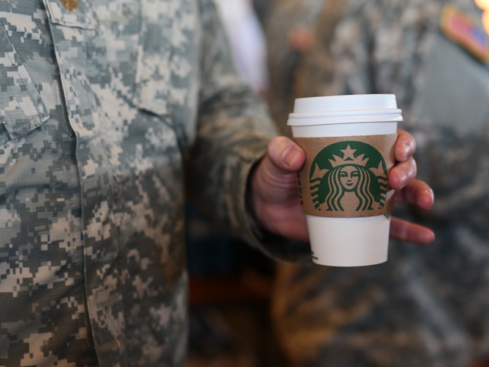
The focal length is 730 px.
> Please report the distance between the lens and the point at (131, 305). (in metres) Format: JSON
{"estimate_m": 0.609}
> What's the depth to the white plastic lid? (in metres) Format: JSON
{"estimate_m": 0.560}
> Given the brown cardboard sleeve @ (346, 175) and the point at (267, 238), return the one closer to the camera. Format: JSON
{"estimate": "brown cardboard sleeve @ (346, 175)"}
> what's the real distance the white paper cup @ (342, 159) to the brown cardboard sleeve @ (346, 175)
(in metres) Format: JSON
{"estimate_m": 0.013}
